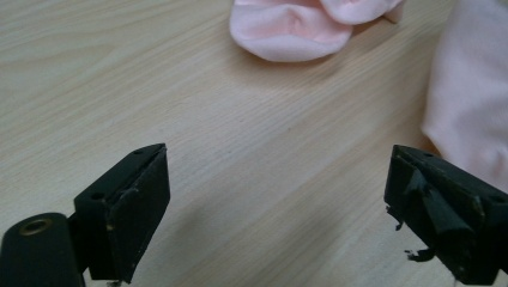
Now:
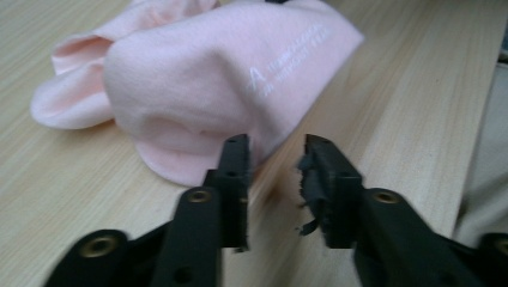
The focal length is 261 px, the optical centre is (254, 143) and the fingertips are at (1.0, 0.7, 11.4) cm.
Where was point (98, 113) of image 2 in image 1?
[289, 52]
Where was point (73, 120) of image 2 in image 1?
[267, 50]
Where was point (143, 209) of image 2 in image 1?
[303, 150]
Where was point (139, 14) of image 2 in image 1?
out of view
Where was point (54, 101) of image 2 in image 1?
[251, 26]
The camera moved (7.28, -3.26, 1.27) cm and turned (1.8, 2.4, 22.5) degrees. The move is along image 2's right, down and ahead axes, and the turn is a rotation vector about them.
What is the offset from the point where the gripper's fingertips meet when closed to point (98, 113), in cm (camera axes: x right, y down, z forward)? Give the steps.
Match in image 1: (289, 52)
Lens distortion: small
Without the rotation = (289, 52) rotated by (-1.8, -2.4, -22.5) degrees = (243, 57)
Disparity in x = 243 − 98 = 145 px
Pixels from centre = 243 − 254 = -11 px
Depth = (focal length × move right − pixels from centre × move ahead) ÷ disparity = (261 × 7.28 − (-11) × 1.27) ÷ 145 = (1900.08 − (-13.97)) ÷ 145 = 1914.05 ÷ 145 = 13.2 cm
Right of the camera = (x − centre x) × depth ÷ focal length = (98 − 254) × 13.2 ÷ 261 = -7.9 cm
Down from the camera = (y − centre y) × depth ÷ focal length = (113 − 143) × 13.2 ÷ 261 = -1.5 cm
Offset = (right, down, depth) − fingertips = (-7.9, -1.5, 13.2) − (1.0, 0.7, 11.4) = (-8.9, -2.2, 1.8) cm
Is that point where the fingertips would close? no
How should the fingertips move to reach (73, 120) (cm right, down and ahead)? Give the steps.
Match in image 1: (267, 50)
Lens distortion: small
Without the rotation = (267, 50) rotated by (-1.8, -2.4, -22.5) degrees = (222, 63)
Disparity in x = 222 − 73 = 149 px
Pixels from centre = 222 − 254 = -32 px
Depth = (focal length × move right − pixels from centre × move ahead) ÷ disparity = (261 × 7.28 − (-32) × 1.27) ÷ 149 = (1900.08 − (-40.64)) ÷ 149 = 1940.72 ÷ 149 = 13.0 cm
Right of the camera = (x − centre x) × depth ÷ focal length = (73 − 254) × 13.0 ÷ 261 = -9.0 cm
Down from the camera = (y − centre y) × depth ÷ focal length = (120 − 143) × 13.0 ÷ 261 = -1.1 cm
Offset = (right, down, depth) − fingertips = (-9.0, -1.1, 13.0) − (1.0, 0.7, 11.4) = (-10.0, -1.8, 1.6) cm
Is that point where the fingertips would close? no
